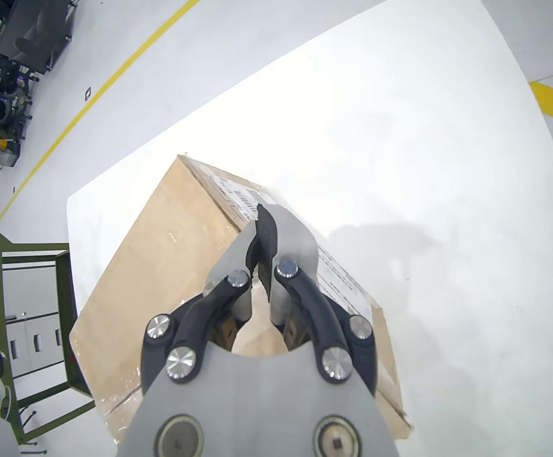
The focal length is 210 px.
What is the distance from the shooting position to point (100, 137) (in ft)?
5.976

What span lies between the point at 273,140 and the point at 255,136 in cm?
3.5

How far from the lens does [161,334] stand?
0.222ft

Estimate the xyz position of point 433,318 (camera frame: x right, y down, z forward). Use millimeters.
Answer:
(191, 112, 221)

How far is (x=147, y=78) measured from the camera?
155.3 centimetres

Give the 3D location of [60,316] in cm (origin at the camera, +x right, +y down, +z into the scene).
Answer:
(-97.8, 45.6, 91.7)

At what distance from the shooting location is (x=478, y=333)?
0.200 metres

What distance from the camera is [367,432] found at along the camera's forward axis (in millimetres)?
44

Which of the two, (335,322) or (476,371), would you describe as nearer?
(335,322)

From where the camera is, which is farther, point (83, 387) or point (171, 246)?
point (83, 387)

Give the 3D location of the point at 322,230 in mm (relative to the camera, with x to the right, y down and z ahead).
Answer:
(75, 14, 281)

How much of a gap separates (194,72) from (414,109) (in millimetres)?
1532

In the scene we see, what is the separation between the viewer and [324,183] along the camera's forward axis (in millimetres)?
281

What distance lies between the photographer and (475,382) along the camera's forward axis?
19.6 cm

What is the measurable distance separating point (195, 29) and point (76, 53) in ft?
6.949

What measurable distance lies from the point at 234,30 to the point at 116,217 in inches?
53.38

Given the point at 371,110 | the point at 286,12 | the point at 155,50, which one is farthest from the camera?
the point at 155,50

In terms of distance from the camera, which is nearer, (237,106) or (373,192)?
(373,192)

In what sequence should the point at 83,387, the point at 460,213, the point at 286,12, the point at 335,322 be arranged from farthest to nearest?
the point at 286,12 → the point at 83,387 → the point at 460,213 → the point at 335,322

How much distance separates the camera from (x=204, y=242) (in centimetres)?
16.6

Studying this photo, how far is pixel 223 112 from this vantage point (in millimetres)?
358

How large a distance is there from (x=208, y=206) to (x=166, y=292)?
3.38 inches

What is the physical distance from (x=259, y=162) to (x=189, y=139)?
16.3 cm
